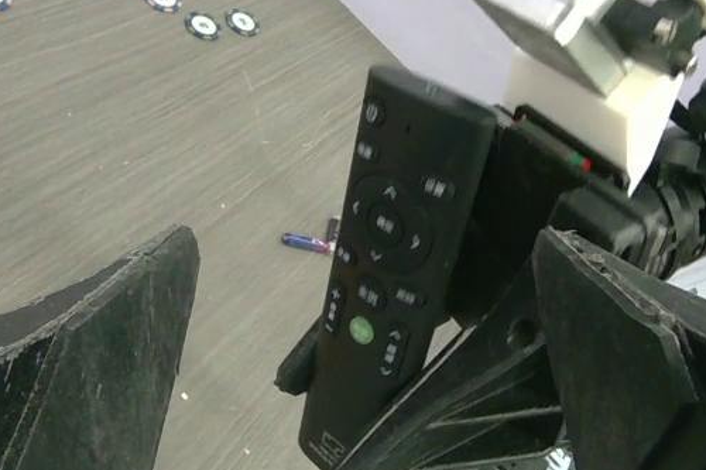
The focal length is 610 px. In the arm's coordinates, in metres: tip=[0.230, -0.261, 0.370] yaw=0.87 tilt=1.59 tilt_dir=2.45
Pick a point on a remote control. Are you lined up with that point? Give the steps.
Remote control: pixel (396, 206)
Going straight down, the gripper lands: below the picture
Error right in the picture ≈ 0.012 m
Error up in the picture ≈ 0.020 m
Picture right, in the arm's axes = (cos(yaw), sin(yaw)) = (cos(0.87), sin(0.87)) = (0.645, 0.764)
Picture up, in the arm's axes = (-sin(yaw), cos(yaw)) = (-0.764, 0.645)
Move = error right · picture right + error up · picture up = 0.012 · (0.645, 0.764) + 0.020 · (-0.764, 0.645) = (-0.008, 0.022) m
Goal = tip + move = (0.230, -0.261) + (-0.008, 0.022) = (0.222, -0.239) m
Length of the move = √((-0.008)² + 0.022²) = 0.023 m
Lined up (within 0.02 m)? 0.023 ≥ 0.02, so no
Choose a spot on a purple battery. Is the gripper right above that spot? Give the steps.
Purple battery: pixel (308, 242)
Going straight down, the gripper lands: below the picture
Error right in the picture ≈ 0.122 m
Error up in the picture ≈ 0.246 m
Picture right, in the arm's axes = (cos(yaw), sin(yaw)) = (cos(0.87), sin(0.87)) = (0.645, 0.764)
Picture up, in the arm's axes = (-sin(yaw), cos(yaw)) = (-0.764, 0.645)
Move = error right · picture right + error up · picture up = 0.122 · (0.645, 0.764) + 0.246 · (-0.764, 0.645) = (-0.109, 0.252) m
Goal = tip + move = (0.230, -0.261) + (-0.109, 0.252) = (0.121, -0.009) m
Length of the move = √((-0.109)² + 0.252²) = 0.275 m
Lined up (within 0.02 m)? 0.275 ≥ 0.02, so no
